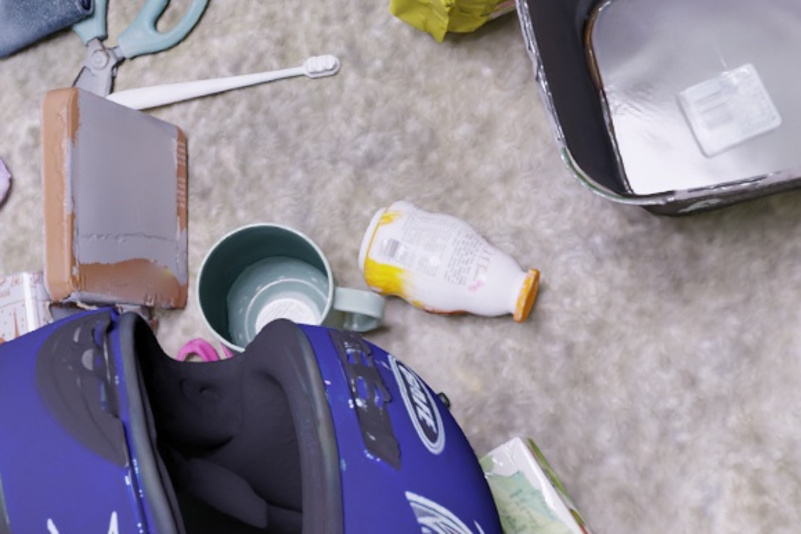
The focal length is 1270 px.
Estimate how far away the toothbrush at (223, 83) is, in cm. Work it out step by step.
Edges: (118, 102), (341, 63)
Real span parallel to the image plane ≈ 16.3 cm
Span in the image = sqrt((341 - 118)^2 + (102 - 63)^2) = 226 px
Distance from the camera = focal length * real span / span in the image = 1270 * 16.3 / 226 = 91.6 cm
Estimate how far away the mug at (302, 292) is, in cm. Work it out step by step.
Edges: (205, 323), (381, 296)
Real span parallel to the image plane ≈ 11.3 cm
Span in the image = sqrt((381 - 205)^2 + (323 - 296)^2) = 178 px
Distance from the camera = focal length * real span / span in the image = 1270 * 11.3 / 178 = 80.6 cm
